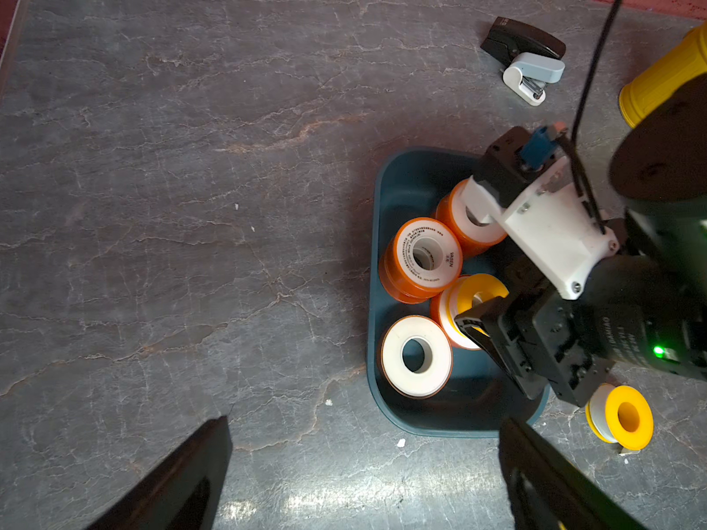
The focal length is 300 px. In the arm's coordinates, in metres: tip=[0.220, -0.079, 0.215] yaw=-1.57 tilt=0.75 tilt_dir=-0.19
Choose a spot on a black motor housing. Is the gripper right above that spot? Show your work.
Black motor housing: at (620, 338)
Going straight down, the gripper lands at: (326, 377)
Error right in the image ≈ 0.139 m
Error up in the image ≈ 0.028 m
Image right, in the arm's axes = (cos(yaw), sin(yaw)) = (cos(-1.57), sin(-1.57)) = (0.001, -1.000)
Image up, in the arm's axes = (-sin(yaw), cos(yaw)) = (1.000, 0.001)
Move = error right × image right + error up × image up = 0.139 × (0.001, -1.000) + 0.028 × (1.000, 0.001) = (0.028, -0.139) m
Goal = tip + move = (0.220, -0.079) + (0.028, -0.139) = (0.248, -0.218) m
Length of the move = √(0.028² + (-0.139)²) = 0.142 m
Lined up (within 0.02 m)? 0.142 ≥ 0.02, so no
